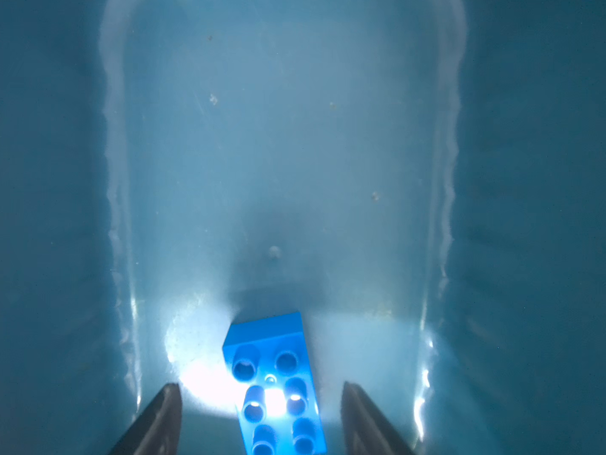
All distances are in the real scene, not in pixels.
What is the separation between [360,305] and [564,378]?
2.43 inches

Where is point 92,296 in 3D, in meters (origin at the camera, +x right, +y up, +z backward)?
(-0.084, -0.026, -0.103)

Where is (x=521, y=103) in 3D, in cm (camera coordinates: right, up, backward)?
(6.3, 3.4, -9.6)

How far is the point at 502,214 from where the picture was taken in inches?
4.02

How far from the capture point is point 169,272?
0.388 feet

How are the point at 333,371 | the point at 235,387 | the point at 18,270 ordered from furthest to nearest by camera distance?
the point at 333,371 > the point at 235,387 > the point at 18,270

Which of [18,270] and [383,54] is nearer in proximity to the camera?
[18,270]

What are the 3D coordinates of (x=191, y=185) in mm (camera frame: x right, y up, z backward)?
(-48, 16, -116)

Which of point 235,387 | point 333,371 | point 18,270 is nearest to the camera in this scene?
point 18,270

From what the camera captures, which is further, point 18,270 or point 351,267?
point 351,267

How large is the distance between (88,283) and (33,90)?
64 millimetres

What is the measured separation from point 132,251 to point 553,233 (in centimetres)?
14.3

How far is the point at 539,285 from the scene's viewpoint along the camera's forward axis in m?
0.09

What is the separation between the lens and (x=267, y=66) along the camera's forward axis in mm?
113

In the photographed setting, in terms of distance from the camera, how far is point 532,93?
9.2 centimetres

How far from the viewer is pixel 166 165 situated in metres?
0.11

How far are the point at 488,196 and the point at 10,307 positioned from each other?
153 millimetres

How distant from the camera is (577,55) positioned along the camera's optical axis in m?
0.08

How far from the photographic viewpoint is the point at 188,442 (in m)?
0.13

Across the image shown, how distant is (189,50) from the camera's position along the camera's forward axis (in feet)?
0.36

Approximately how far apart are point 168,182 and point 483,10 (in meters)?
0.13

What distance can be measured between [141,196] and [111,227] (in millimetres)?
17

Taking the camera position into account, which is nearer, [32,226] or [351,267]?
[32,226]
